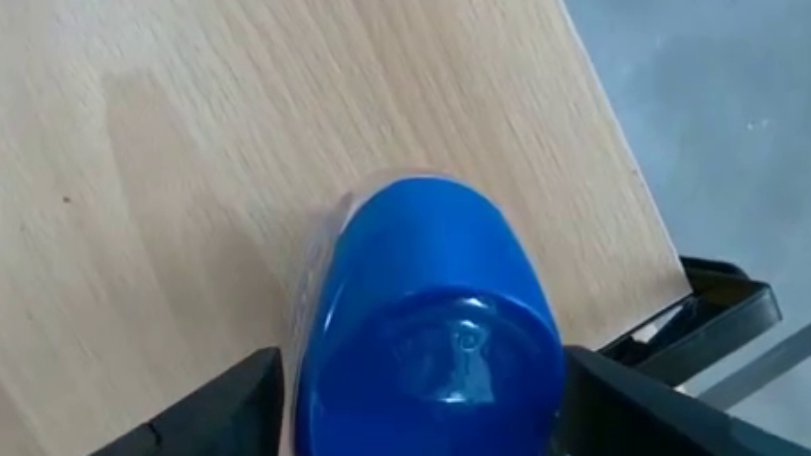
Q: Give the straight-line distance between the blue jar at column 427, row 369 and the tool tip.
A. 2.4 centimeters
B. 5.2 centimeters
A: A.
